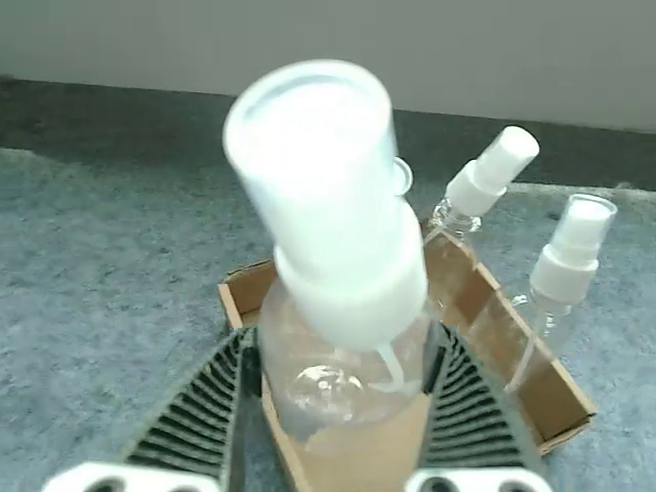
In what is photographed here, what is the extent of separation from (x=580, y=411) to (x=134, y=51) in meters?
0.434

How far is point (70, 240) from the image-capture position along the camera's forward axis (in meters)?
0.322

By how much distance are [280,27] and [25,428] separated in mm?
339

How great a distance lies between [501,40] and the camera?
401 mm

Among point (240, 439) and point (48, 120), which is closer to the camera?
point (240, 439)

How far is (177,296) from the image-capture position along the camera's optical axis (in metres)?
0.304

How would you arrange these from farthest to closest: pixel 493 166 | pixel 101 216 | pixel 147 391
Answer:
1. pixel 101 216
2. pixel 147 391
3. pixel 493 166

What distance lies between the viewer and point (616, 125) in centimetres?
47.4

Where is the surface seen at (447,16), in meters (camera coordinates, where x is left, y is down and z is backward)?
(-0.089, -0.191, -0.386)

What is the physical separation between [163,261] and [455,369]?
0.263m

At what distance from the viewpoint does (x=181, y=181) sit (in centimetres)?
36.9

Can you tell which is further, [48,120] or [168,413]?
[48,120]

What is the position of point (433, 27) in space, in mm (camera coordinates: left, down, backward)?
(-78, -185, -392)

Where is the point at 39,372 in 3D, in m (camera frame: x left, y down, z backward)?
(0.171, 0.072, -0.263)

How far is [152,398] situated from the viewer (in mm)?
261

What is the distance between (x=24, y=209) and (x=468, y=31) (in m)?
0.377

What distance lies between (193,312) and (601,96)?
1.376 feet

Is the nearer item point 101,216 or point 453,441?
point 453,441

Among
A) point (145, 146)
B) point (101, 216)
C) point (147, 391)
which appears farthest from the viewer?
point (145, 146)

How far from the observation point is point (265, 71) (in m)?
0.423

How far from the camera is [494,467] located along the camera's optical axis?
0.266ft

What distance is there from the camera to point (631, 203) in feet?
1.349

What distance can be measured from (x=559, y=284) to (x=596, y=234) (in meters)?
0.025
